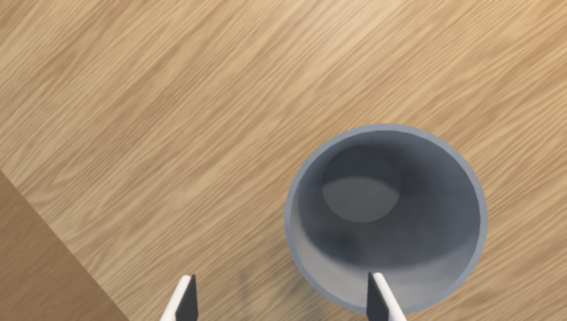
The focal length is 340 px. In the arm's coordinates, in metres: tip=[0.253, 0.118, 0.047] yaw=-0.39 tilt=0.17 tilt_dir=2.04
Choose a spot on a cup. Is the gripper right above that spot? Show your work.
Cup: at (386, 217)
Going straight down, the gripper lands at: (301, 215)
Error right in the picture ≈ 0.060 m
Error up in the picture ≈ 0.003 m
Picture right, in the arm's axes = (cos(yaw), sin(yaw)) = (cos(-0.39), sin(-0.39)) = (0.925, -0.380)
Picture up, in the arm's axes = (-sin(yaw), cos(yaw)) = (0.380, 0.925)
Move = error right * picture right + error up * picture up = 0.060 * (0.925, -0.380) + 0.003 * (0.380, 0.925) = (0.057, -0.020) m
Target = tip + move = (0.253, 0.118) + (0.057, -0.020) = (0.310, 0.098) m
Length of the move = sqrt(0.057^2 + (-0.020)^2) = 0.060 m
Lined up (within 0.02 m)? 0.060 >= 0.02, so no
